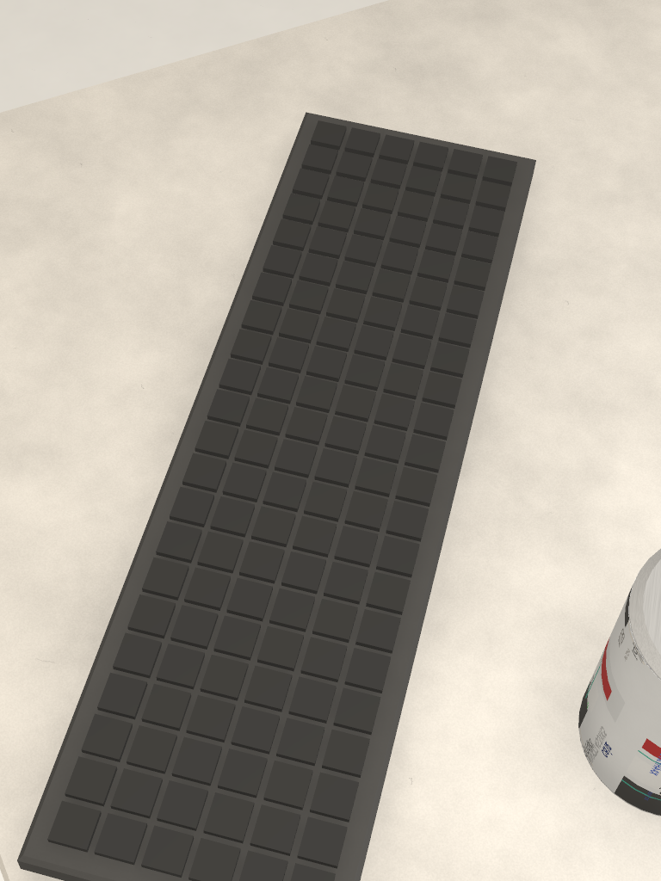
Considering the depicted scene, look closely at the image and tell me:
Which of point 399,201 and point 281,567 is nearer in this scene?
point 281,567

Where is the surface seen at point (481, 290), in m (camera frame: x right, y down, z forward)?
(0.076, -0.076, 0.724)

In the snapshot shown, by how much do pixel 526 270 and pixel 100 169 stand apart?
23.7cm

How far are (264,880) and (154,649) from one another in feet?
0.355

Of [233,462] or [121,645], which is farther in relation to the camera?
[233,462]

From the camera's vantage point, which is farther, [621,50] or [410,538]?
[621,50]

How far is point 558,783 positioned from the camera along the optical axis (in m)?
0.593

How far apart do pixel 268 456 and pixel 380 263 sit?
0.133m

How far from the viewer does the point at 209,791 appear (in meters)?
0.570

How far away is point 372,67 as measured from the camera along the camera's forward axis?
835mm

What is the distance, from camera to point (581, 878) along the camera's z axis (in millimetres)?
570

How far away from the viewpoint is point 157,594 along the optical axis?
0.619 meters

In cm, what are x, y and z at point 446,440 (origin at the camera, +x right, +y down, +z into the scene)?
(5.4, 0.0, 67.1)

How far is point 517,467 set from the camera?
68.1 centimetres

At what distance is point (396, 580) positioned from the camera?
2.048 ft

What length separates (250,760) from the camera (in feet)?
1.887

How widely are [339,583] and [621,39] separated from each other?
1.378 ft
